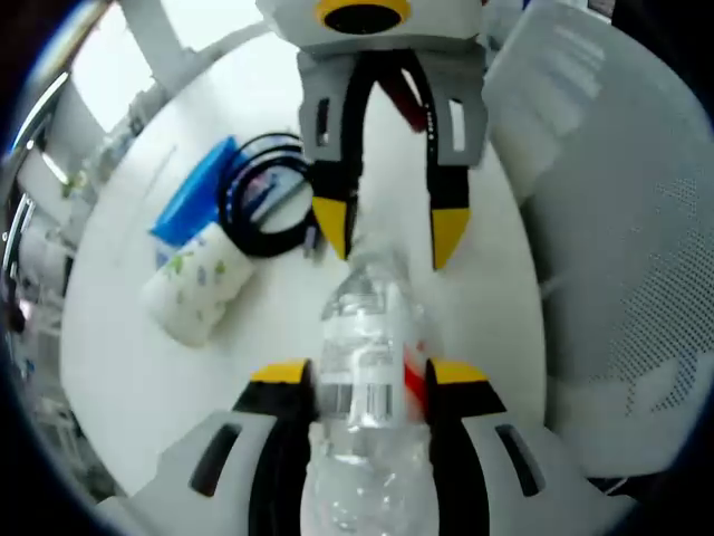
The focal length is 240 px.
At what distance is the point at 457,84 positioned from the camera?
3.07 inches

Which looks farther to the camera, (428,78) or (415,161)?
(415,161)

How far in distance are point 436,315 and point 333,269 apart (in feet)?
0.264

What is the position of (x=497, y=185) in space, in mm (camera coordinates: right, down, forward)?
(120, -71, 187)

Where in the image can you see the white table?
(134, 370)

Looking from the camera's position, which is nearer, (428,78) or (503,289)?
(428,78)

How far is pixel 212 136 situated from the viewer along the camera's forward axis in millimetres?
308

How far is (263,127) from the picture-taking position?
0.279m

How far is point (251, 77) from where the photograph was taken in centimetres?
43.6

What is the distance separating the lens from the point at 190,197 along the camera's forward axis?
0.170m

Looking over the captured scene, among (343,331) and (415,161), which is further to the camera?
(415,161)

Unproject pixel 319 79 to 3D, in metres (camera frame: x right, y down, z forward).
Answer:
(-0.024, -0.092, 0.092)

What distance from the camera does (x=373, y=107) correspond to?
0.850ft

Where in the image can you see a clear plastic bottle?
(363,370)

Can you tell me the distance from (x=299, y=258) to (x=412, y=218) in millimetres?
94

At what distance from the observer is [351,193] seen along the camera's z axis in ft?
0.425

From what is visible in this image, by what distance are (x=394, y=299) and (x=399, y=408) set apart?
51 mm

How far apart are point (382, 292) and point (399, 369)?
0.040 metres

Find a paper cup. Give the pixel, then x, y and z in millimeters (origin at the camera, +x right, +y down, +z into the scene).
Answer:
(198, 287), at (-109, 16, 125)

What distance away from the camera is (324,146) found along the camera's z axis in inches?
4.46
